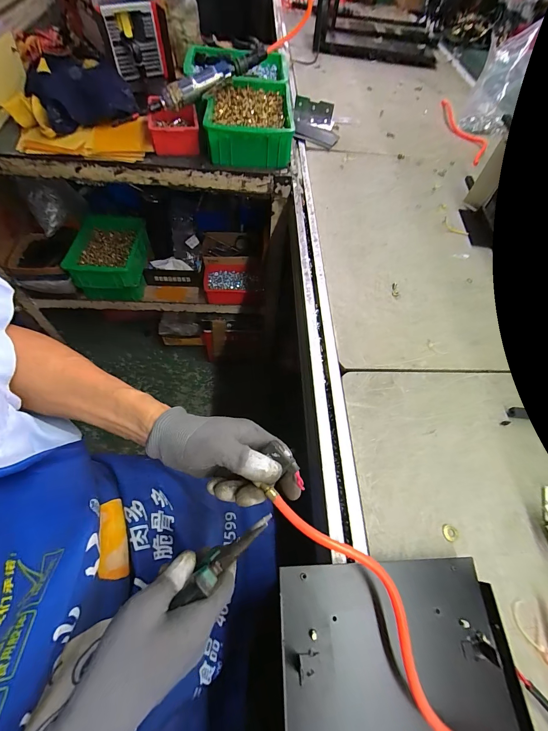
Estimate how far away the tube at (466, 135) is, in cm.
84.3
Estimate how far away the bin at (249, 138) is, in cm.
66.7
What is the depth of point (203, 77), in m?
0.595
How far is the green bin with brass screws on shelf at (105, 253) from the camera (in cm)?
92.2
